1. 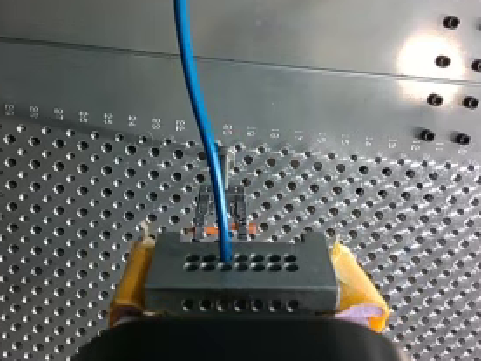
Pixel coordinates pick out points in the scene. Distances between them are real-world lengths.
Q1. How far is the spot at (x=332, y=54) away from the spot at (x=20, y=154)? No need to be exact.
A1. Somewhere around 0.27 m.

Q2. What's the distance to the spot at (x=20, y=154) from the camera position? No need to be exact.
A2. Somewhere near 0.44 m.

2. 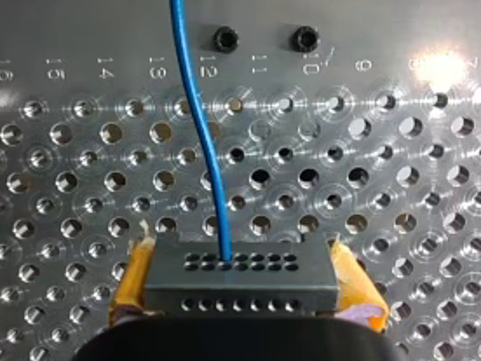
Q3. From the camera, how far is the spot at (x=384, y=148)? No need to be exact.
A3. Somewhere near 0.22 m.

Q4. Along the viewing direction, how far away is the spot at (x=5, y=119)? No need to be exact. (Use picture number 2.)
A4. Approximately 0.21 m.

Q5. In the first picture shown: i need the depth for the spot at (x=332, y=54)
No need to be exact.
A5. I'd estimate 0.42 m.

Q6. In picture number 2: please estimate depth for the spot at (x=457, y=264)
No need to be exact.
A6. It's about 0.23 m away.

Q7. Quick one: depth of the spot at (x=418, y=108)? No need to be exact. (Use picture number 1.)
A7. Roughly 0.44 m.

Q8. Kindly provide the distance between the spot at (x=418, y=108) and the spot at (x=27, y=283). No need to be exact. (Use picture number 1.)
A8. roughly 0.38 m

